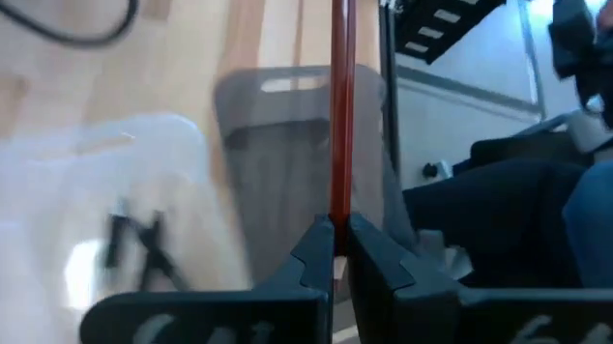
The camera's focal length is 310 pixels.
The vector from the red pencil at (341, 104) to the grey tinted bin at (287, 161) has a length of 0.208 m.
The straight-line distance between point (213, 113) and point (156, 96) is 0.051 m.
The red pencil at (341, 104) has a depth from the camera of 0.097 m.
